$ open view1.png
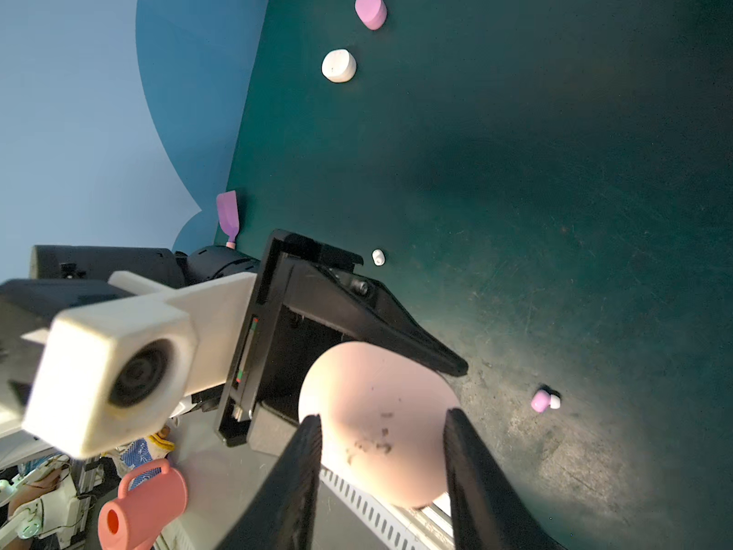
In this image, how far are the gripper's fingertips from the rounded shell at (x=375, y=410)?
0.6 centimeters
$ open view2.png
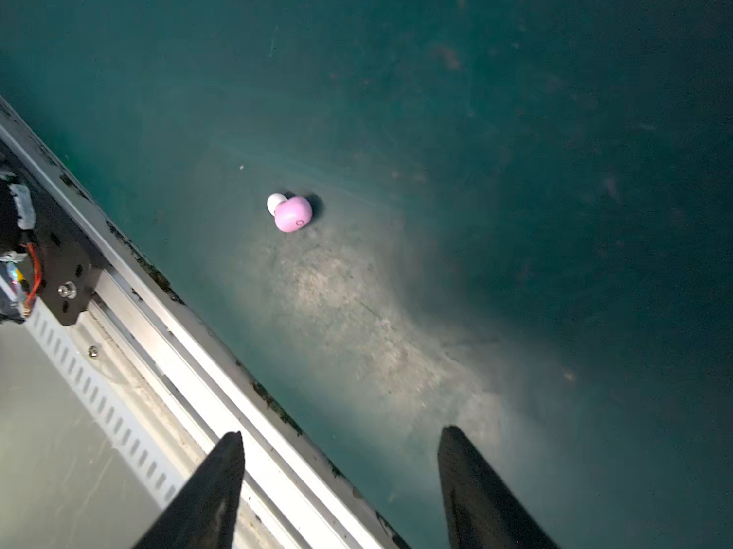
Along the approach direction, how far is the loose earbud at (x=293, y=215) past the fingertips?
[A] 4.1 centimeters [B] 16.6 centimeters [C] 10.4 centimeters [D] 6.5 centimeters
C
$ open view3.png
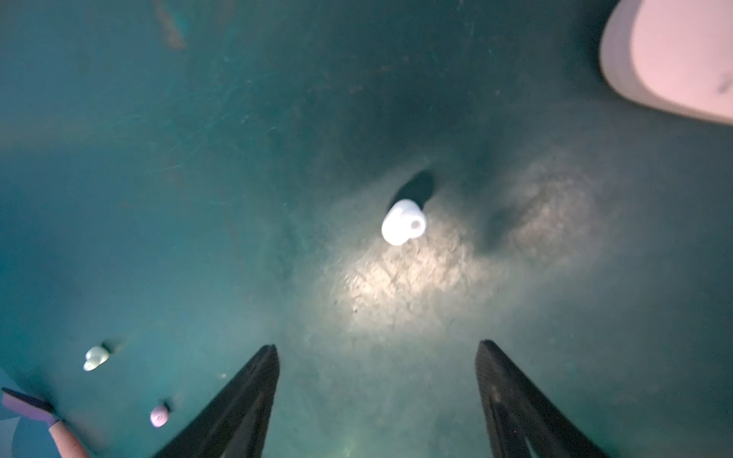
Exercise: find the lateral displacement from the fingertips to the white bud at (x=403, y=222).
Right: 1.6 centimeters
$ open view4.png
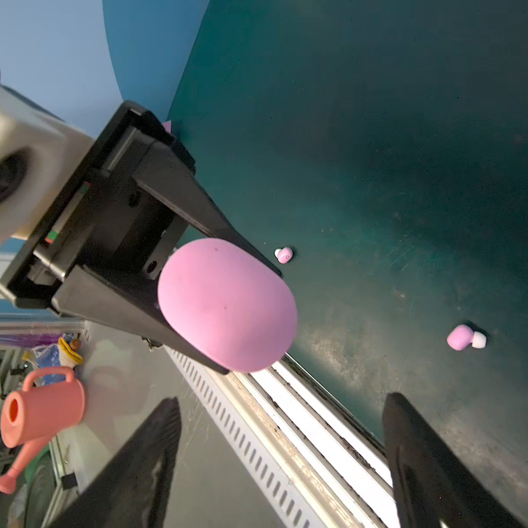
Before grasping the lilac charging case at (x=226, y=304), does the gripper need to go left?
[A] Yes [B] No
A
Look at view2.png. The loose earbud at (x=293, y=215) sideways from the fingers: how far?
Left: 1.8 centimeters
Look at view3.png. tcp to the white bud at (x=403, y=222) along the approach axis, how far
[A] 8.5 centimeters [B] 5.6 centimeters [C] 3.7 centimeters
C
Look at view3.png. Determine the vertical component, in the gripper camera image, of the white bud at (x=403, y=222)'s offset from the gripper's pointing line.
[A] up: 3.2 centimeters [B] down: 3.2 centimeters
A
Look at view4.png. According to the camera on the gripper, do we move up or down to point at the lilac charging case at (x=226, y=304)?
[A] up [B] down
A
